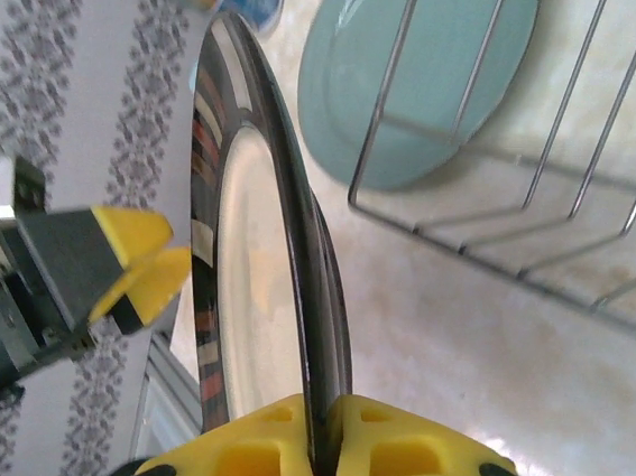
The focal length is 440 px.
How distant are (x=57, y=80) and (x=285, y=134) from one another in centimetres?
57.2

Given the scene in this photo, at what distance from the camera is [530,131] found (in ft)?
0.896

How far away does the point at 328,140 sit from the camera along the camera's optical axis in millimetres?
389

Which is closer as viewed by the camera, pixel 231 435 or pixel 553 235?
pixel 231 435

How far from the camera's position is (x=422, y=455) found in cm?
6.9

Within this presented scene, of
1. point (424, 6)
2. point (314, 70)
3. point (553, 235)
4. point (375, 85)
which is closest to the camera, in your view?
point (553, 235)

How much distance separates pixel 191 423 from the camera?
0.562m

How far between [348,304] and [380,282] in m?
0.039

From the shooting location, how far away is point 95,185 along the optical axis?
584 millimetres

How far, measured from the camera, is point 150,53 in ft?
1.920

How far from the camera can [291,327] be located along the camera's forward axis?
171 millimetres

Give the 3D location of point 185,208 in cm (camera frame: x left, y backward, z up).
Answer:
(20.1, -66.7, 4.4)

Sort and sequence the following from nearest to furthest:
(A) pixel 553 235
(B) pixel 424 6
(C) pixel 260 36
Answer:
(A) pixel 553 235 < (B) pixel 424 6 < (C) pixel 260 36

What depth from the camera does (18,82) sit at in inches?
19.93

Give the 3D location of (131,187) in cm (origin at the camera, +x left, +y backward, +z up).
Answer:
(26.0, -61.2, 7.0)

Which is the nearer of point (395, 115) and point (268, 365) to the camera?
point (268, 365)

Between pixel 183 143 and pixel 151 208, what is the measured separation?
0.344 feet

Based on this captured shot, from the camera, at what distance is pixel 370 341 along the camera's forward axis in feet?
1.147

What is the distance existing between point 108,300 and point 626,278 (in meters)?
0.262

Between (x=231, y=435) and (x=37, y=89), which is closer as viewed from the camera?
(x=231, y=435)

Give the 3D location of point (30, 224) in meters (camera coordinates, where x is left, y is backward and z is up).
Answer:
(0.134, -0.203, 0.006)

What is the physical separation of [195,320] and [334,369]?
0.197m

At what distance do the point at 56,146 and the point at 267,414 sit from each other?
583 millimetres
